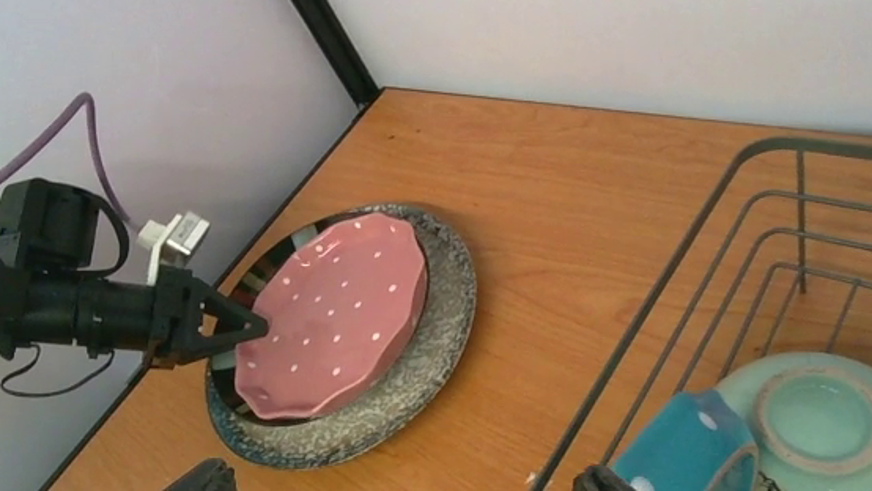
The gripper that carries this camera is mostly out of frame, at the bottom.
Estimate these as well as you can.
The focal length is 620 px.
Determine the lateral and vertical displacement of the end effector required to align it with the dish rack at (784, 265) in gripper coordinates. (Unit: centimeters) The alignment correction needed for the dish rack at (784, 265) in the end effector's frame is 25.8cm right and 11.5cm down.
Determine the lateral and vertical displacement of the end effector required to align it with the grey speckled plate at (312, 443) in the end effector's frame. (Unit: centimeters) It's 7.4cm left and 27.4cm down in the gripper's frame.
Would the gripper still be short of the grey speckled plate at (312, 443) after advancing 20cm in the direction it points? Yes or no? yes
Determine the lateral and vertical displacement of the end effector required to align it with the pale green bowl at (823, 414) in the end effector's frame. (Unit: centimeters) To center the pale green bowl at (823, 414) on the tool axis, the gripper moves 19.7cm right and 11.8cm down.
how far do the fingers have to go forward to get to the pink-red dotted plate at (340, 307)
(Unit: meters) Still 0.388m.
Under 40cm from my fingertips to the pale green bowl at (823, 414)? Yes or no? yes
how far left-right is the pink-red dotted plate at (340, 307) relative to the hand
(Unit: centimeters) Around 5.6cm left.
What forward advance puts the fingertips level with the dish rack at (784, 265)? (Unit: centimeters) Looks like 30.6cm.
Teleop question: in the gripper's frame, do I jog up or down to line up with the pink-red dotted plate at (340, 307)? Move down.
